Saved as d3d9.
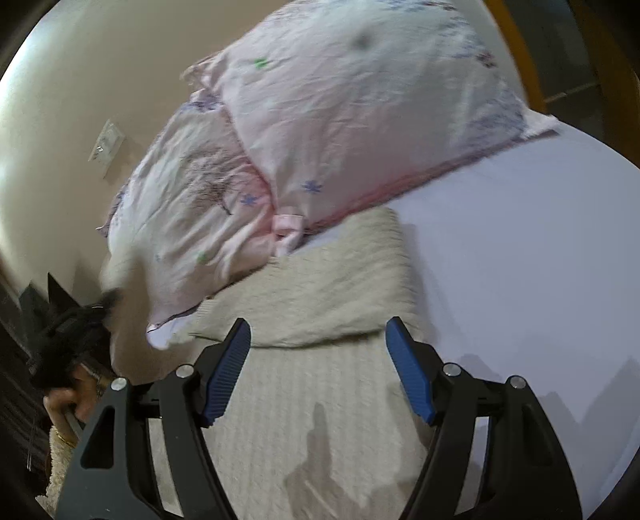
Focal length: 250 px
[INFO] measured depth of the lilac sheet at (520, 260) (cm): 15
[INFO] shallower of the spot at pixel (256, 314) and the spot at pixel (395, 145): spot at pixel (395, 145)
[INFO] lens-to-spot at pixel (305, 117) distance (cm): 27
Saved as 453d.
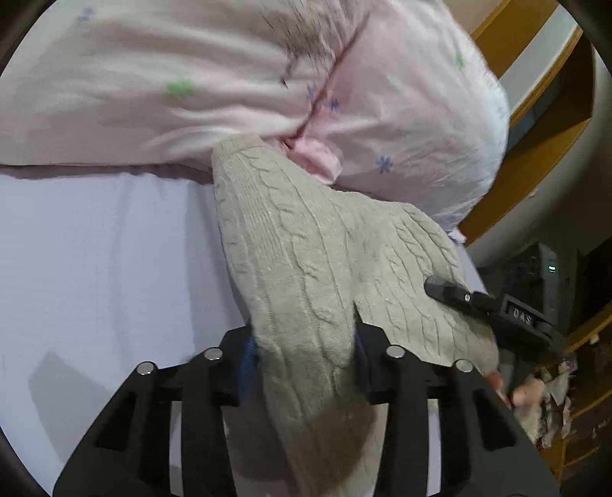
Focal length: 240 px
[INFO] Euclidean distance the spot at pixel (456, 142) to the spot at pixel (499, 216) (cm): 142
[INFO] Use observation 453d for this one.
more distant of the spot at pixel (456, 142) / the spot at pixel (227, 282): spot at pixel (456, 142)
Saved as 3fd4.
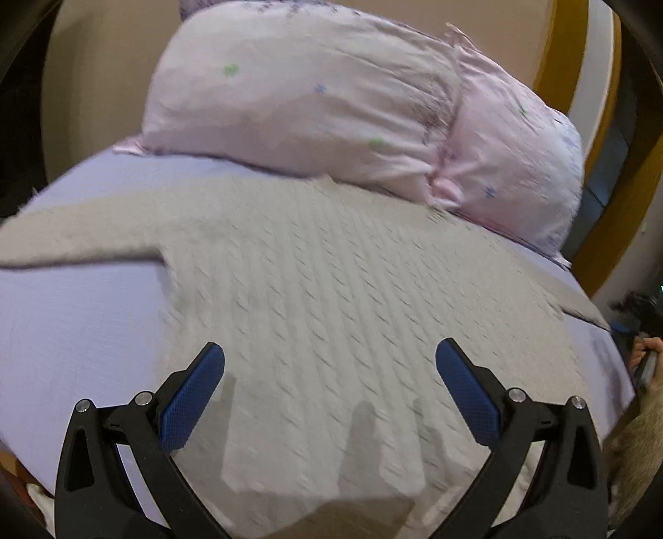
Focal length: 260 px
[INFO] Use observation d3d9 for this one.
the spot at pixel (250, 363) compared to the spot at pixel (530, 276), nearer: spot at pixel (530, 276)
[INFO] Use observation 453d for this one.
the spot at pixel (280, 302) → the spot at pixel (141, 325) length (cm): 8
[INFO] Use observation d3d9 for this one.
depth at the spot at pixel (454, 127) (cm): 24
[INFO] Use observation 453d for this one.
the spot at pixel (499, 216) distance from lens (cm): 116
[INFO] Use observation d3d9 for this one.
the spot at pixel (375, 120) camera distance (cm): 25
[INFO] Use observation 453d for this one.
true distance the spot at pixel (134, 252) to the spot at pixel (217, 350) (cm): 9
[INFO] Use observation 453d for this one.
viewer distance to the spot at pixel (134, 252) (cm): 12
